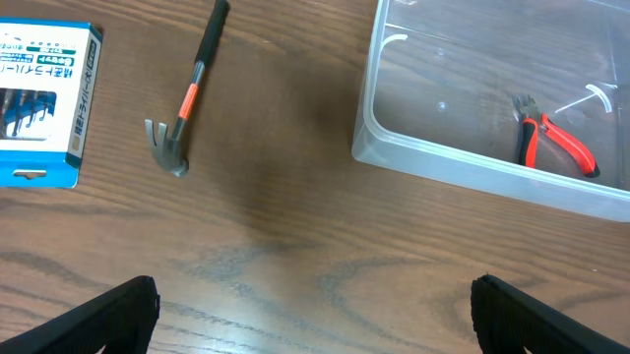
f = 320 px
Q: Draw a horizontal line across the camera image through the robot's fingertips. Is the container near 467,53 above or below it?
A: above
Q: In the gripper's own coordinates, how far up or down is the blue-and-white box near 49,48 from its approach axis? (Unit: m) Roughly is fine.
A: up: 0.05
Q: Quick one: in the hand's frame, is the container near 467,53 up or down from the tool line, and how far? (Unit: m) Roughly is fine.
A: up: 0.04
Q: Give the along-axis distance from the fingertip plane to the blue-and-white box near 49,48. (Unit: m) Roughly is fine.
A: 0.23
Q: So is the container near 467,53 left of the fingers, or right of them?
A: right
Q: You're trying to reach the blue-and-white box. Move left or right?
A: left
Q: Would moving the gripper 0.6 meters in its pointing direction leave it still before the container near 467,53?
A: no
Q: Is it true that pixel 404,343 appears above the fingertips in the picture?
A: no
